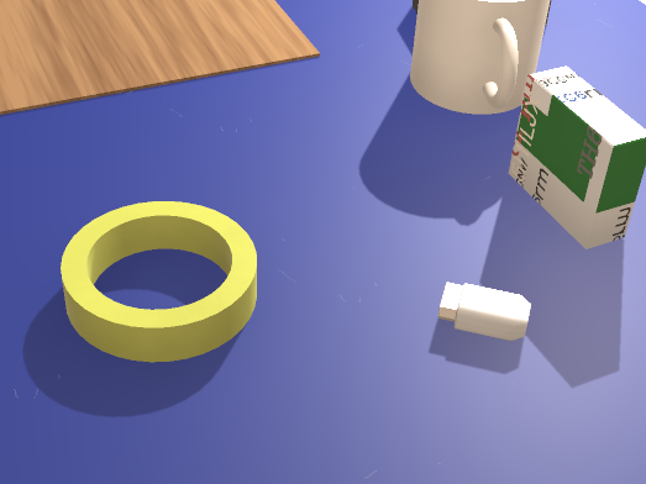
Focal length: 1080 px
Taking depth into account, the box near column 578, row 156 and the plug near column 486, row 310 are 0.12 m apart.
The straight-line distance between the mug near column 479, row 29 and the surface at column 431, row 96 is 0.07 m.
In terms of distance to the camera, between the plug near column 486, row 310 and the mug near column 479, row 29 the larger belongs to the mug.
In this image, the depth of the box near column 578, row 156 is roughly 0.61 m.
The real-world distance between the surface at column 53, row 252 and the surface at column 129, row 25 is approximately 0.26 m.
